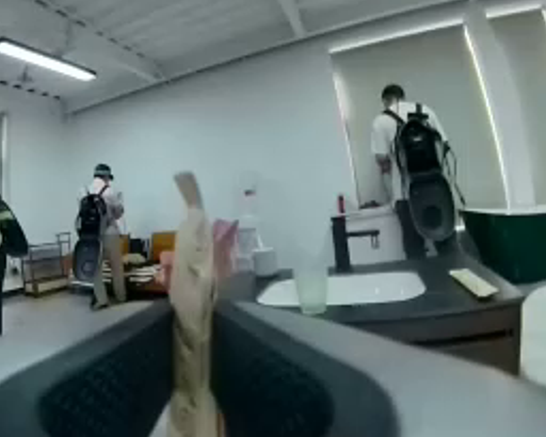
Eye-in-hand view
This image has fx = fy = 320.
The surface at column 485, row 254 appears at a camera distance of 277.3 centimetres.
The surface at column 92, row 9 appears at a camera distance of 214.5 centimetres.
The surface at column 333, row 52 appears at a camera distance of 328.5 centimetres.
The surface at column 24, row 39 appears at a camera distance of 228.6 centimetres.
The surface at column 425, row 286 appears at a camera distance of 82.2 centimetres.
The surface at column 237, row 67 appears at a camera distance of 351.4 centimetres.
